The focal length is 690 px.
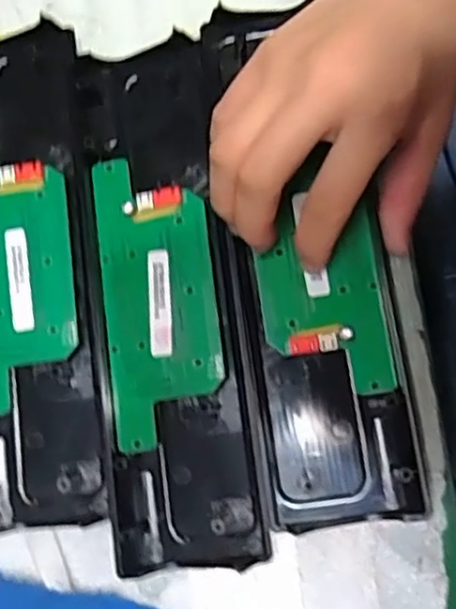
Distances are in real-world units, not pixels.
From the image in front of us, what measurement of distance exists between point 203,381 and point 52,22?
19.9 centimetres

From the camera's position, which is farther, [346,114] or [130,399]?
[130,399]

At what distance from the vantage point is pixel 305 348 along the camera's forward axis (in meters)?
0.310

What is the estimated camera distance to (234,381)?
0.319m

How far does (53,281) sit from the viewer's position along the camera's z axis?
0.331 meters

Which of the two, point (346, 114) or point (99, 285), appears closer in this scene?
point (346, 114)

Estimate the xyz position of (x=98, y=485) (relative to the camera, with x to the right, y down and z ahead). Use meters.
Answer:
(-0.061, 0.085, 0.323)

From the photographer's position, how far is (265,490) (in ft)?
1.025

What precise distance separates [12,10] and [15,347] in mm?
185

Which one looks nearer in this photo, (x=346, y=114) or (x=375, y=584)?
(x=346, y=114)

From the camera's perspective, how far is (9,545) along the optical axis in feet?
1.044

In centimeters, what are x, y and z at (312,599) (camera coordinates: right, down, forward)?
(3.7, 13.0, 30.6)

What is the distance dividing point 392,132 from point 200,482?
0.572 ft

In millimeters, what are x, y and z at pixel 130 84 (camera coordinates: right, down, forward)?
(-49, -111, 344)

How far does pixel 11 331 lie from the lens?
32.9 cm

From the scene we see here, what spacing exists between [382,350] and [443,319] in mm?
169

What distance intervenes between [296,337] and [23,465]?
14.4 centimetres

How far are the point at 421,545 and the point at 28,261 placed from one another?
226mm

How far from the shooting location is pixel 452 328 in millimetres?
462

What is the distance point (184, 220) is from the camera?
0.324 m

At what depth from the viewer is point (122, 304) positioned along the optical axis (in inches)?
12.88
